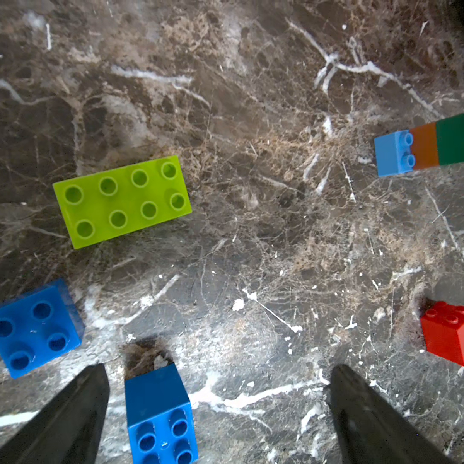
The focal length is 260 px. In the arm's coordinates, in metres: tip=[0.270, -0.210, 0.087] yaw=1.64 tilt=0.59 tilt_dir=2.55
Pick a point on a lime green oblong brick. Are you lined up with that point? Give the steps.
Lime green oblong brick: pixel (115, 202)
Where the gripper would land: (170, 314)
Error right in the image ≈ -0.034 m
Error up in the image ≈ 0.065 m
Image right, in the arm's axes = (cos(yaw), sin(yaw)) = (cos(1.64), sin(1.64)) = (-0.069, 0.998)
Image up, in the arm's axes = (-sin(yaw), cos(yaw)) = (-0.998, -0.069)
Move = error right × image right + error up × image up = -0.034 × (-0.069, 0.998) + 0.065 × (-0.998, -0.069) = (-0.063, -0.038) m
New position = tip + move = (0.270, -0.210) + (-0.063, -0.038) = (0.207, -0.248) m
Length of the move = √((-0.063)² + (-0.038)²) = 0.074 m
Lined up (within 0.02 m)? 0.074 ≥ 0.02, so no
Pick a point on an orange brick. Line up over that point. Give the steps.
Orange brick: pixel (424, 149)
Where the gripper would land: (170, 314)
Error right in the image ≈ 0.198 m
Error up in the image ≈ 0.110 m
Image right, in the arm's axes = (cos(yaw), sin(yaw)) = (cos(1.64), sin(1.64)) = (-0.069, 0.998)
Image up, in the arm's axes = (-sin(yaw), cos(yaw)) = (-0.998, -0.069)
Move = error right × image right + error up × image up = 0.198 × (-0.069, 0.998) + 0.110 × (-0.998, -0.069) = (-0.123, 0.190) m
New position = tip + move = (0.270, -0.210) + (-0.123, 0.190) = (0.147, -0.020) m
Length of the move = √((-0.123)² + 0.190²) = 0.226 m
Lined up before the move (within 0.02 m)? 0.226 ≥ 0.02, so no
